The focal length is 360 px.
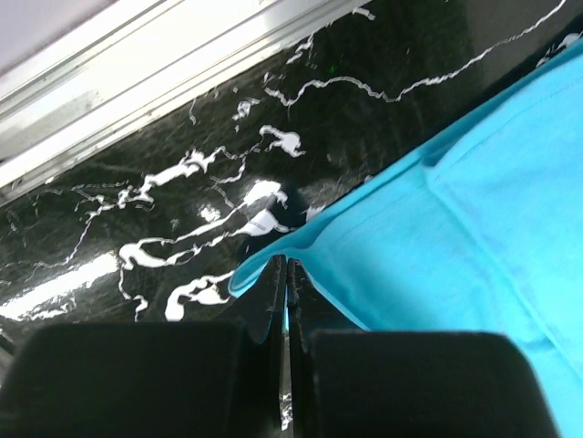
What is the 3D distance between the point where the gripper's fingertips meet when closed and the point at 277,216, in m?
0.051

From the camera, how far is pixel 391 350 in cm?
3.9

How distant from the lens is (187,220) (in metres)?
0.196

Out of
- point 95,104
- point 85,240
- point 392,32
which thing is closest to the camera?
point 392,32

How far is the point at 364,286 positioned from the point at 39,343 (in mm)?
190

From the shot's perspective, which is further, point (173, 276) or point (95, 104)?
point (173, 276)

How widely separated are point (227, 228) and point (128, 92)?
83 millimetres

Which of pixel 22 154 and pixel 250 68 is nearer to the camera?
pixel 250 68

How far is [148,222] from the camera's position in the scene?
196mm

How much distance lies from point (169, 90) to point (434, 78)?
122 mm

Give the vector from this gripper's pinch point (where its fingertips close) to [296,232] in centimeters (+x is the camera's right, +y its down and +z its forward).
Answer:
(0.4, -1.4, 4.7)

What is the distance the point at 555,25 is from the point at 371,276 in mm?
145

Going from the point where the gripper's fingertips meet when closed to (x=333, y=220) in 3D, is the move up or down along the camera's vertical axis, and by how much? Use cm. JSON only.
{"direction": "up", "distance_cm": 2.0}

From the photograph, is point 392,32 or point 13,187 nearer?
point 392,32

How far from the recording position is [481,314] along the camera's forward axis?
0.729ft

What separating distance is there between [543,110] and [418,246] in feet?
0.283

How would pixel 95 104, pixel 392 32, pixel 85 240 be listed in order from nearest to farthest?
pixel 392 32 → pixel 95 104 → pixel 85 240

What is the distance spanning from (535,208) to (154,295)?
0.225 m

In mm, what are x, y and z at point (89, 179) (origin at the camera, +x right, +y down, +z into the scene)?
(-106, -22, 183)

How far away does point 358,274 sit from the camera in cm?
20.4

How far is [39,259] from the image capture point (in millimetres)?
208

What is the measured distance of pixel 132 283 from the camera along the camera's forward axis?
0.217 metres

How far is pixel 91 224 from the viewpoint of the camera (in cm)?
19.7

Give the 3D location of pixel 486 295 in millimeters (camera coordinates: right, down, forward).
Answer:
(118, 44, 215)

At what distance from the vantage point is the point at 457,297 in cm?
21.5

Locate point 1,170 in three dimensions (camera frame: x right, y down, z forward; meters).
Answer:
(-0.159, -0.028, 0.191)

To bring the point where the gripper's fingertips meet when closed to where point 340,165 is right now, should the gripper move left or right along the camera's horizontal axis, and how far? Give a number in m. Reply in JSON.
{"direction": "right", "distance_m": 0.026}
